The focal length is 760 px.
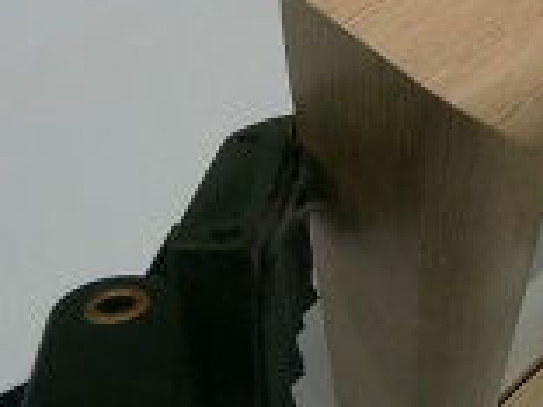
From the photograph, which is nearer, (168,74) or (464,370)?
(464,370)

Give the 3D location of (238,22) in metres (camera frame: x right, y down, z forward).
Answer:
(-0.010, -0.061, 0.255)

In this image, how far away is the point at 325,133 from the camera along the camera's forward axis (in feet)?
0.303

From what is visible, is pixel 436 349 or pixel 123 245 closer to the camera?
pixel 436 349

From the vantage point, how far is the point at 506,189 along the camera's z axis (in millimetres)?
76

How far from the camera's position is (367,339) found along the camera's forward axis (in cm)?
11.7

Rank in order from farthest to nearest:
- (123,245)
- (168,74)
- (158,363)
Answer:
(168,74), (123,245), (158,363)

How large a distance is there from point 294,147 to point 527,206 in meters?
0.033

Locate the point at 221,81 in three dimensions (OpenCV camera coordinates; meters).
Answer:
(-0.015, -0.038, 0.239)

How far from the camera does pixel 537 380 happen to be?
150 mm

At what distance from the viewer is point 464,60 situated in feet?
0.238

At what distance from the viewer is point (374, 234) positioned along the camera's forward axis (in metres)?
0.094

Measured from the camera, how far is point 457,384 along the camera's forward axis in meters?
0.105

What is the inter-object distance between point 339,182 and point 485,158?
1.01 inches

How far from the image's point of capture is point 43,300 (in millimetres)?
200

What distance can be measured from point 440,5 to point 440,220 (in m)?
0.023

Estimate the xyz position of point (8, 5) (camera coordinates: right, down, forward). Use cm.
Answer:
(-8.9, -6.8, 27.0)

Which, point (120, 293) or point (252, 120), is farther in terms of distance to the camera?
point (252, 120)

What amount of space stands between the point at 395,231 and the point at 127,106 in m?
0.162

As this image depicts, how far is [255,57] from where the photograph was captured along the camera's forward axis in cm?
24.4

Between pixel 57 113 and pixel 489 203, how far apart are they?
0.184 meters

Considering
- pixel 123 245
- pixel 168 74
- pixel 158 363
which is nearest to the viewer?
pixel 158 363

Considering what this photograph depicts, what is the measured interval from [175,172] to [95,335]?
6.07 inches
